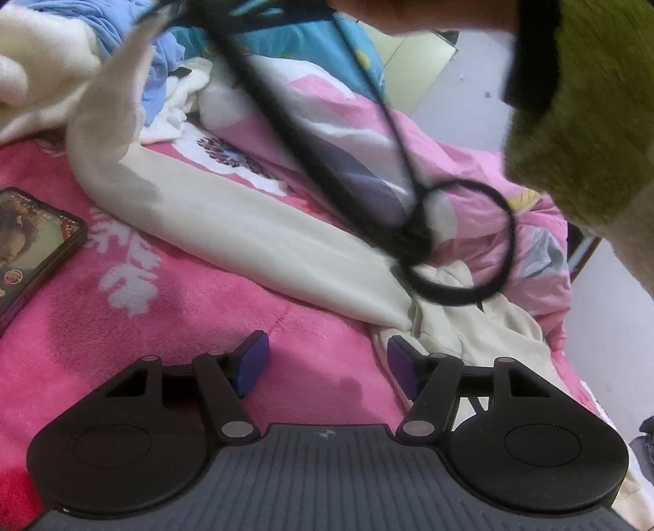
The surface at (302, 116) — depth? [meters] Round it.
approx. 0.40 meters
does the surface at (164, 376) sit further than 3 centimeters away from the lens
yes
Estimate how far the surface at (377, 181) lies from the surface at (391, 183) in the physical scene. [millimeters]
approx. 20 millimeters
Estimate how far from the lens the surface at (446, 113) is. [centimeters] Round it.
approx. 214 centimeters
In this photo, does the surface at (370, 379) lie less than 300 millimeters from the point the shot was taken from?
yes
